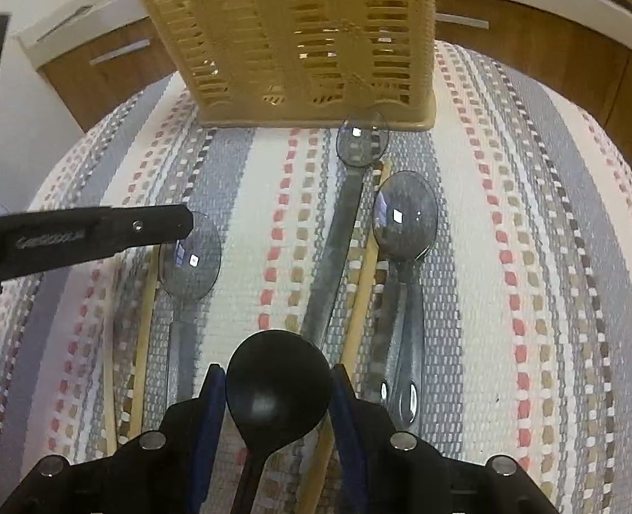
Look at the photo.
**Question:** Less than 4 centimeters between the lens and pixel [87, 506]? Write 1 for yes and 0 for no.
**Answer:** 0

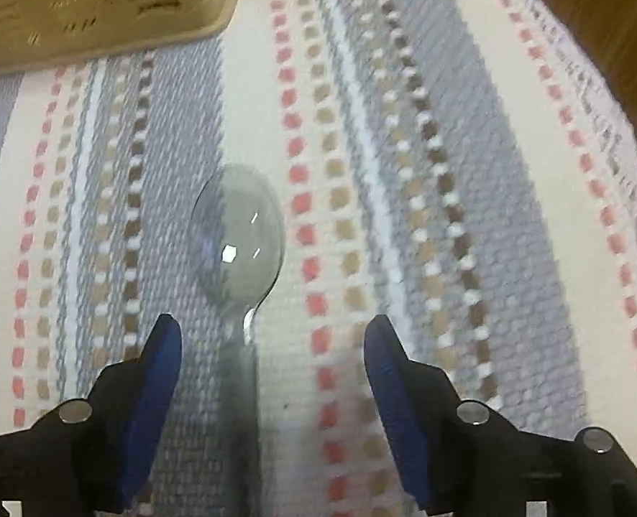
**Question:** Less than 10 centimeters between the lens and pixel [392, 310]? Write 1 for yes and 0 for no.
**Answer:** 0

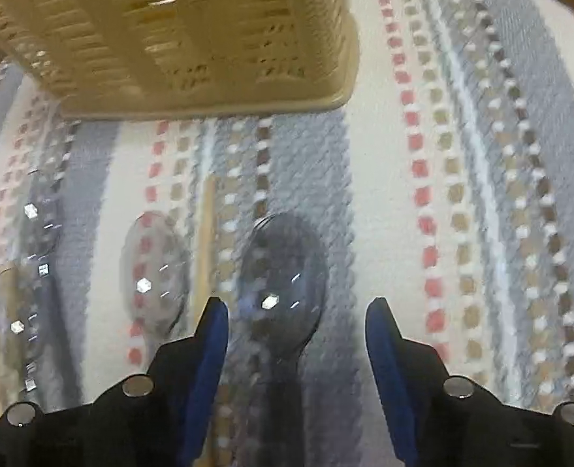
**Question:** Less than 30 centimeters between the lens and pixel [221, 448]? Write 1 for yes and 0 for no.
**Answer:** 1

